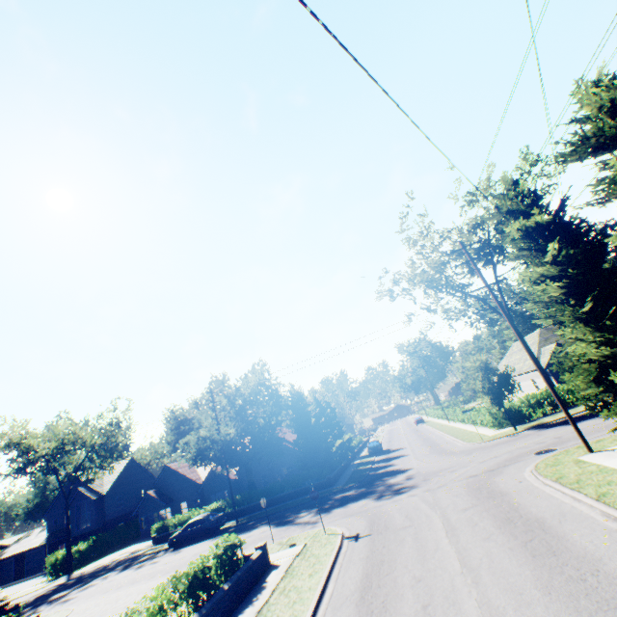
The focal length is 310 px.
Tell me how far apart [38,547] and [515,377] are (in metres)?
72.1

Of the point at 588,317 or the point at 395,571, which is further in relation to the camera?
the point at 588,317

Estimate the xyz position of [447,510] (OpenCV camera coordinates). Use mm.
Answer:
(5888, 8537, 13039)

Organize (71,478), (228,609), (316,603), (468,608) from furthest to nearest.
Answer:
(71,478)
(228,609)
(316,603)
(468,608)

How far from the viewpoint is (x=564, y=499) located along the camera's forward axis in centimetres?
1040

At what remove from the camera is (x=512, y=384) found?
25.1 metres

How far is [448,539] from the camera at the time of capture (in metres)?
10.5

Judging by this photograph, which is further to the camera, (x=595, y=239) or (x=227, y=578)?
(x=595, y=239)

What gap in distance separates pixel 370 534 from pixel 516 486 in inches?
257

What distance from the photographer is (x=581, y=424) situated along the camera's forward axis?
62.4ft

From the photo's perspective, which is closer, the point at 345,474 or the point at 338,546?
the point at 338,546

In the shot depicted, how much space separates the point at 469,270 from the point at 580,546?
93.6 ft

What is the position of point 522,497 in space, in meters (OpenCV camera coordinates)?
(8.11, 7.19, 11.71)

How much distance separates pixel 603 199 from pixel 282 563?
59.0 ft

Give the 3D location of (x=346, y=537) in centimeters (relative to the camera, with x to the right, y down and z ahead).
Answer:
(175, 1050, 1415)

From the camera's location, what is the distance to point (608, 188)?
9008 millimetres

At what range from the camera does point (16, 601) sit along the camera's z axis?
27.8m

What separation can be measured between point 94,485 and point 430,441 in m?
47.9

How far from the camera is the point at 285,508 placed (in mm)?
25688

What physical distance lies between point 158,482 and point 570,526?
158ft

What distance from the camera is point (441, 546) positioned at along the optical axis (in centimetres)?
1021

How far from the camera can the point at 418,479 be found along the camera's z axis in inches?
784

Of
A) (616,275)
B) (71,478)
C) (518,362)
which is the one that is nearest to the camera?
(616,275)
